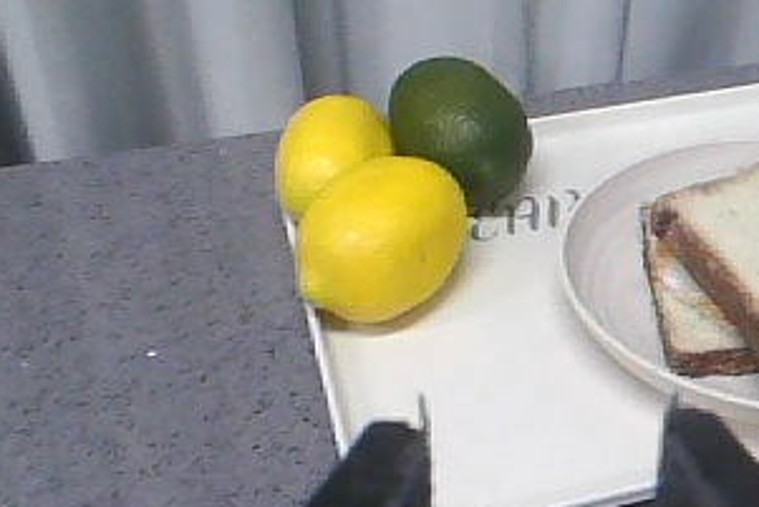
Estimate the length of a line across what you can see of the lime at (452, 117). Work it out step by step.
True span ≈ 7.6 cm
Edge pixels: (398, 76), (523, 171)
Span in the image = √((523 − 398)² + (171 − 76)²) = 157 px
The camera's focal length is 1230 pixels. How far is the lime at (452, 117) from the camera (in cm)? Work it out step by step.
Distance from the camera = focal length × true span ÷ span in the image = 1230 × 7.6 ÷ 157 = 59.5 cm
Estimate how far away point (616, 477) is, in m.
0.456
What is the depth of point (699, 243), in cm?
48.4
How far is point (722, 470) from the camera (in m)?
0.103
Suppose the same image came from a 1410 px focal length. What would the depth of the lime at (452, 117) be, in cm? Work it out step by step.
Distance from the camera = focal length × true span ÷ span in the image = 1410 × 7.6 ÷ 157 = 68.3 cm
